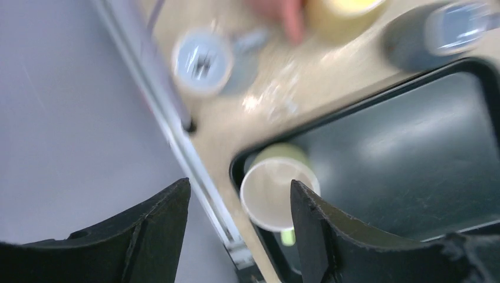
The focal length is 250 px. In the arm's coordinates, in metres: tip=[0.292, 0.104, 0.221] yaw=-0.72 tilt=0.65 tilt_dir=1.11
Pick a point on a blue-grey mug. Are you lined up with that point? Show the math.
Blue-grey mug: pixel (438, 30)
Spot straight below the gripper: (275, 129)
Gap right in the image ≈ 0.147 m
Gap up in the image ≈ 0.107 m
Image right, in the arm's axes = (cos(yaw), sin(yaw)) = (cos(-0.72), sin(-0.72)) = (0.752, -0.659)
Image up, in the arm's axes = (-sin(yaw), cos(yaw)) = (0.659, 0.752)
Move = gap right · image right + gap up · image up = 0.147 · (0.752, -0.659) + 0.107 · (0.659, 0.752) = (0.181, -0.016) m
New position = tip + move = (0.292, 0.104) + (0.181, -0.016) = (0.473, 0.088) m
Length of the move = √(0.181² + (-0.016)²) = 0.182 m
Lined up (within 0.02 m)? 0.182 ≥ 0.02, so no
